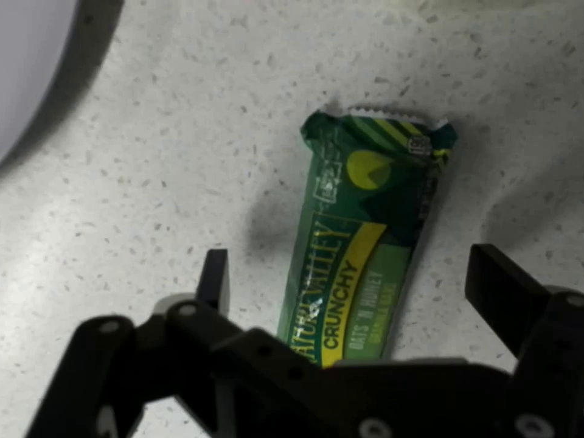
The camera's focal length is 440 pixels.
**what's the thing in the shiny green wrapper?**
it's a nature valley crunchy oats 'n honey granola bar.

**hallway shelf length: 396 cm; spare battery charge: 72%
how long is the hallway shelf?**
396 cm

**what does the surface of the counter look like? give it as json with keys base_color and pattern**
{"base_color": "off-white", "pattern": "small grey speckles"}

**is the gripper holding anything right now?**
no, its jaws are open and it isn't holding anything.

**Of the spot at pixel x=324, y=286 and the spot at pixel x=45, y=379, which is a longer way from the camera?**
It's the spot at pixel x=45, y=379.

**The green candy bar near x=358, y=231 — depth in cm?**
Roughly 14.8 centimetres from the viewpoint.

